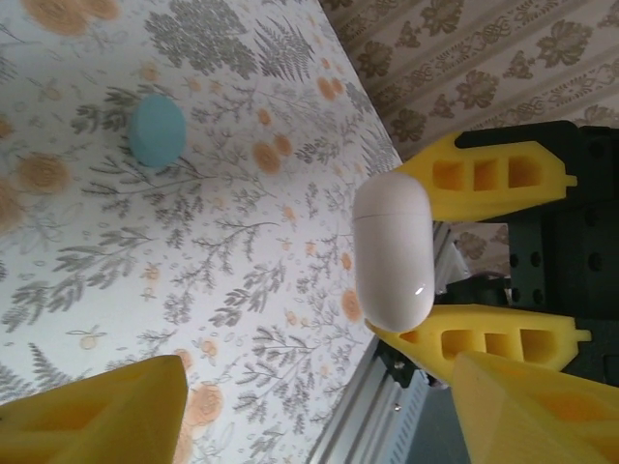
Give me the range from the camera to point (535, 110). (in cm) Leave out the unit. 63.0
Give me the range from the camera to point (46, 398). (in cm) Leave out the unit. 6.8
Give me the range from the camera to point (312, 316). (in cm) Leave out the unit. 40.4
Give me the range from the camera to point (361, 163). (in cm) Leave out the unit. 58.7
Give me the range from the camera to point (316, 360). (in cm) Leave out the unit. 38.8
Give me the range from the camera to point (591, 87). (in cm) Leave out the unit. 58.4
